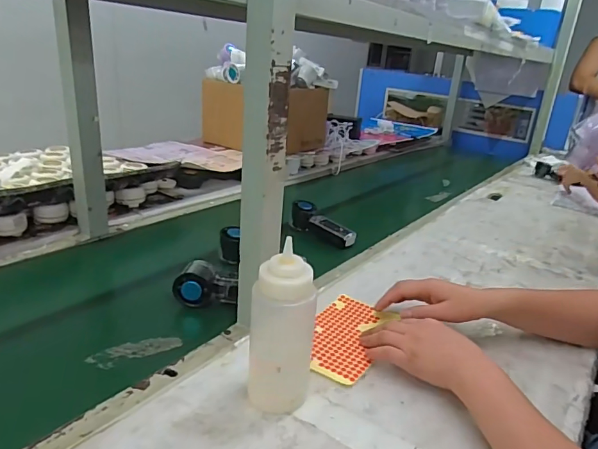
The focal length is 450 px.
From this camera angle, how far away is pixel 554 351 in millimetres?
639

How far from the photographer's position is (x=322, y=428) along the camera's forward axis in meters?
0.481

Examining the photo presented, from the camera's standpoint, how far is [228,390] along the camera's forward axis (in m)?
0.521

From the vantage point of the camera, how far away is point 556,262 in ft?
3.228

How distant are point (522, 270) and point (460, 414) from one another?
52.0 cm

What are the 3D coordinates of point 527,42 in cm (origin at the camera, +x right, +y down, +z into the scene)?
(87.2, -69.2, 165.4)

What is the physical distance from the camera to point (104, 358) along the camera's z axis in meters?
0.579

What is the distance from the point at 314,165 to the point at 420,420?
1198mm

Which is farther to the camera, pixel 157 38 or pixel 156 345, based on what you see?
pixel 157 38

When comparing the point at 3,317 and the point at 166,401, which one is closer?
the point at 166,401

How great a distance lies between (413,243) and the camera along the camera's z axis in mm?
999

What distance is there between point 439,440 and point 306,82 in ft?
4.122

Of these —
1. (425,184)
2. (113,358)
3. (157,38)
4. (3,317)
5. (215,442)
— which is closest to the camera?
(215,442)

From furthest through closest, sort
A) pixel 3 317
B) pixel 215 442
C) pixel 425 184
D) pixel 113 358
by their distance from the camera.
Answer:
pixel 425 184 → pixel 3 317 → pixel 113 358 → pixel 215 442

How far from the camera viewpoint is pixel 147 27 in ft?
7.749

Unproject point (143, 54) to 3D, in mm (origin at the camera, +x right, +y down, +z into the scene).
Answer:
(-823, -900, 2410)

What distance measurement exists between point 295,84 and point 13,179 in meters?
0.895

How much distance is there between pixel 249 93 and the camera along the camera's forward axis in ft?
1.773

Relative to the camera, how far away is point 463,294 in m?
0.623

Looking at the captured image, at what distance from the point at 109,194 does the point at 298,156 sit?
0.626m

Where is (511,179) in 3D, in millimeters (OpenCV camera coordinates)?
(843, -179, 1723)

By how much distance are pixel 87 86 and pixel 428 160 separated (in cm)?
195.3

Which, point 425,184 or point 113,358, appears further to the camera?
point 425,184
